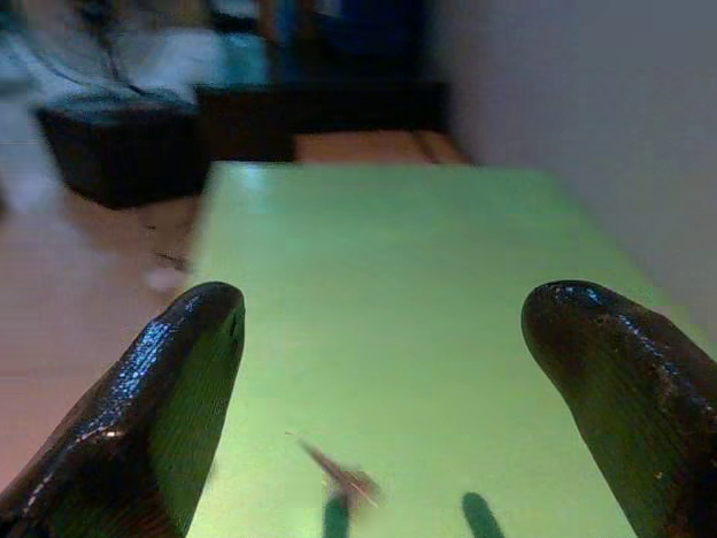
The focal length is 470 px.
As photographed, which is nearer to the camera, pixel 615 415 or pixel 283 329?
pixel 615 415

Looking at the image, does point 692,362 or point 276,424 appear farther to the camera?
point 276,424

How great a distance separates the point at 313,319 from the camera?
0.38m

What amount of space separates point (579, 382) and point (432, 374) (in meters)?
0.26

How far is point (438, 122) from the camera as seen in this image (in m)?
0.98

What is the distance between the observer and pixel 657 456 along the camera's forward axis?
0.07 metres

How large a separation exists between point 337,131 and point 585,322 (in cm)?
92.6

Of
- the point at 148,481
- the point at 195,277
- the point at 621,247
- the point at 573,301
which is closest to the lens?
the point at 148,481

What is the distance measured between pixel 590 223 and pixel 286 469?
421mm

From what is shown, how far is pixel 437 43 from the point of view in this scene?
3.142 feet

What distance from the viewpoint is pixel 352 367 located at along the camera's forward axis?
337 mm

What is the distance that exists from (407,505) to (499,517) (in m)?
0.05

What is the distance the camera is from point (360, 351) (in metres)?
0.35

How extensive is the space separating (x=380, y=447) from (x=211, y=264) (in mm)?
229

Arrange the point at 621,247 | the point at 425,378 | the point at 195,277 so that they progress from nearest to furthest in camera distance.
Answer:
the point at 425,378 < the point at 195,277 < the point at 621,247

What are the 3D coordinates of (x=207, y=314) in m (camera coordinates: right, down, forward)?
(-0.027, 0.008, 0.083)

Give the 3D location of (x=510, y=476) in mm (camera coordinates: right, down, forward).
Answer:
(90, 123, 276)

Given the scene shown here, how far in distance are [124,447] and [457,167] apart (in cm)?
62.4

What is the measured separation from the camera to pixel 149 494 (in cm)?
6.3

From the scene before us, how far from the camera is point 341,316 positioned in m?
0.38

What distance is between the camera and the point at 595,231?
1.657 feet

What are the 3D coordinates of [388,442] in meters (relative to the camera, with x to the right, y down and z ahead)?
(0.019, 0.108, 0.292)

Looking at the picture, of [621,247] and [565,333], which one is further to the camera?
[621,247]
